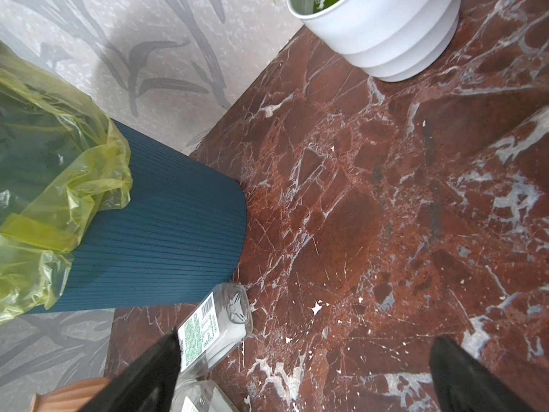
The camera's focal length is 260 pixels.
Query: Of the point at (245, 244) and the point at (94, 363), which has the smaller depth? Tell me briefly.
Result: The point at (245, 244), by the look of it.
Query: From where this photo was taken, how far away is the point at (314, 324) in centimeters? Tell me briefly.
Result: 26.0 centimeters or so.
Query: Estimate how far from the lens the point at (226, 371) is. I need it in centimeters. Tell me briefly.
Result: 34.5 centimeters from the camera.
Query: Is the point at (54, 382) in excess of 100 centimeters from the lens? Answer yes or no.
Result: No
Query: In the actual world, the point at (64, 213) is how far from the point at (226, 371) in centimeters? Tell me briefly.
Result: About 24.9 centimeters.
